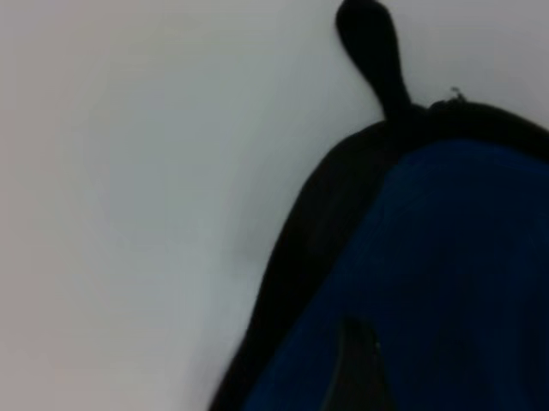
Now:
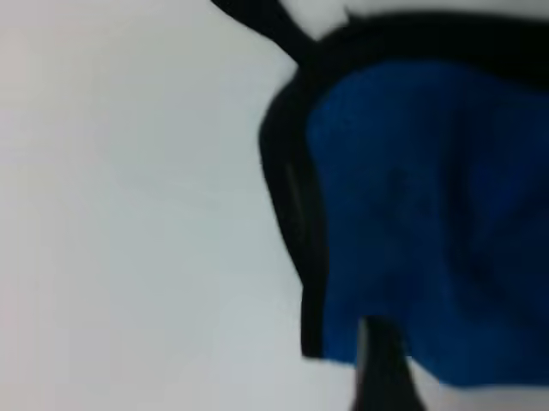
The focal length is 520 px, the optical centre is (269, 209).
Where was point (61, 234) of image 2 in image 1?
out of view
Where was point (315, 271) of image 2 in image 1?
[241, 396]
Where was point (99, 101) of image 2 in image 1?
[11, 179]
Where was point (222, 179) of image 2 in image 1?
[142, 279]
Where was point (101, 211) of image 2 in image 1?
out of view
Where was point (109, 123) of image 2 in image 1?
[18, 205]
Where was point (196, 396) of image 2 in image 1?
out of view
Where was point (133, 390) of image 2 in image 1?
out of view
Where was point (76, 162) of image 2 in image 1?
out of view
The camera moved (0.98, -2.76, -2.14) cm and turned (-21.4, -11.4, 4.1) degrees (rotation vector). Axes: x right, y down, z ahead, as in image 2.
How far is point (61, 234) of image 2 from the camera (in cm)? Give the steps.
In image 1: out of view, so can't triangulate
Depth by eye ≈ 20.2 cm
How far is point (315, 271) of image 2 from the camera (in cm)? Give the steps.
In image 1: (241, 396)
Lens distortion: small
Corrected for the turn = (241, 396) rotated by (21.4, 11.4, -4.1) degrees = (351, 192)
Shift in y = 192 - 271 = -79 px
Pixels from centre = 192 - 209 = -17 px
Depth = (focal length * move down - pixels from centre * move ahead) / shift = (520 * (-2.76) - (-17) * (-2.14)) / (-79) = (-1435.2 - 36.38) / (-79) = -1471.58 / (-79) = 18.6 cm
